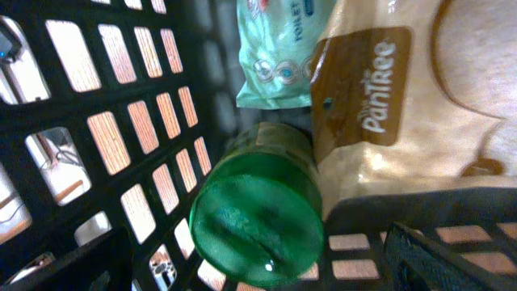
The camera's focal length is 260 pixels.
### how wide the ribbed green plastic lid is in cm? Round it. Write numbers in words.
Six centimetres.

